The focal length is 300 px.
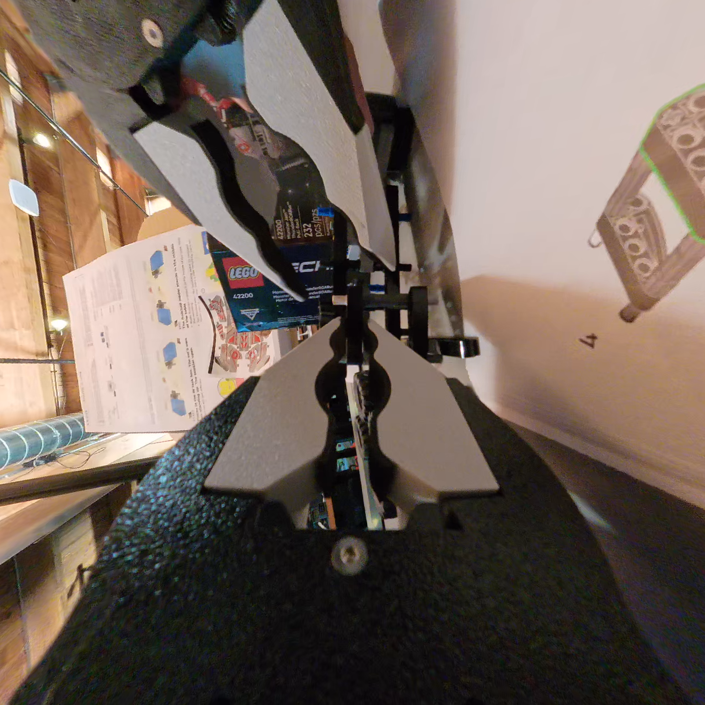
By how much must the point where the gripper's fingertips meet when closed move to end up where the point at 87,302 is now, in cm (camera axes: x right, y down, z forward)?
(-44.7, -7.0, 34.7)

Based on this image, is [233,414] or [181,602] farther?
[233,414]

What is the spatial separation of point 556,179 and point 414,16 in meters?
0.119

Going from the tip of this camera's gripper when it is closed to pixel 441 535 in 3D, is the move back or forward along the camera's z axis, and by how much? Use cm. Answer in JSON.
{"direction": "back", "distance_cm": 10.0}

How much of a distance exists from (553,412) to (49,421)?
3.247 meters

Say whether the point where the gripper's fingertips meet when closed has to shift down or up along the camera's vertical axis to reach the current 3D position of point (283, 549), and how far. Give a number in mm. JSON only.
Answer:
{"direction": "down", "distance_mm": 48}

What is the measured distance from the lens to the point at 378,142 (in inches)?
6.30

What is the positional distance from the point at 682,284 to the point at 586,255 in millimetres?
22

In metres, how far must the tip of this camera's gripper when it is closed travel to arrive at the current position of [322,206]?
0.161

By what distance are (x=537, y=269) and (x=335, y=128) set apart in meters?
0.084

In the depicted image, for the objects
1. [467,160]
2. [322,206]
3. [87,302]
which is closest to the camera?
[467,160]

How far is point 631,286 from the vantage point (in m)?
0.069

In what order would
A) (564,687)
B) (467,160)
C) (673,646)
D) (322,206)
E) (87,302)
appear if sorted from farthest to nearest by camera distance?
(87,302), (322,206), (467,160), (673,646), (564,687)

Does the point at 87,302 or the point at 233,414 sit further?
the point at 87,302

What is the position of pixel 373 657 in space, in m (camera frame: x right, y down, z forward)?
(0.003, 0.041, 0.040)

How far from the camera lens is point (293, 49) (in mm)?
90

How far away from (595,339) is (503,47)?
0.090 metres

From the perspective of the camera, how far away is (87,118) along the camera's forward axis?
3908mm

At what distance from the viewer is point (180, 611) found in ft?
0.143

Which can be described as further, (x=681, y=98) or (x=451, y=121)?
(x=451, y=121)

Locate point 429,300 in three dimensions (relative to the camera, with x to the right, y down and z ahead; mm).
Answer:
(45, -31, 175)

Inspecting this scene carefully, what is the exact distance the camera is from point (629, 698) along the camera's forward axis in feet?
0.122

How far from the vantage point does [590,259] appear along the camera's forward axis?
0.077 metres

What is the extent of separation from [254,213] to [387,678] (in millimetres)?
167

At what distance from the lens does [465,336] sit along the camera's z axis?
14.2 centimetres

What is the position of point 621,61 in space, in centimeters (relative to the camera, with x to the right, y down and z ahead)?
(5.8, -6.3, 6.4)

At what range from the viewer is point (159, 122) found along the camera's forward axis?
0.113 meters
